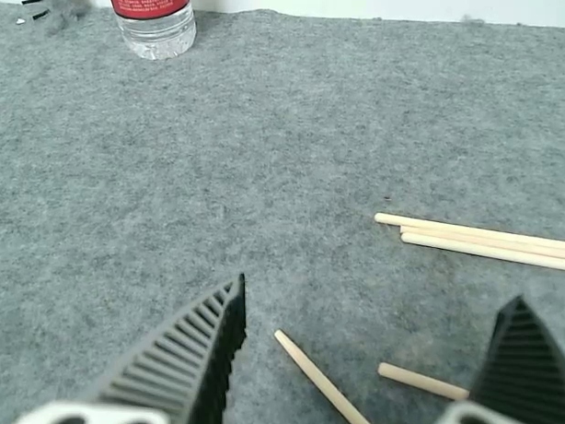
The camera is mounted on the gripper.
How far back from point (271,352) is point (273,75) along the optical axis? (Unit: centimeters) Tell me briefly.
It's 14 cm deeper.

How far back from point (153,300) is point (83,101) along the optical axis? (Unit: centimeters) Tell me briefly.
It's 11 cm deeper.

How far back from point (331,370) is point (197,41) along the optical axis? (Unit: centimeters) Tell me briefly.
It's 18 cm deeper.

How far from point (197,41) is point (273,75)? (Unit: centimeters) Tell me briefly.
It comes to 9 cm.

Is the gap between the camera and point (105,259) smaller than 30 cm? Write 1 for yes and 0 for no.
1

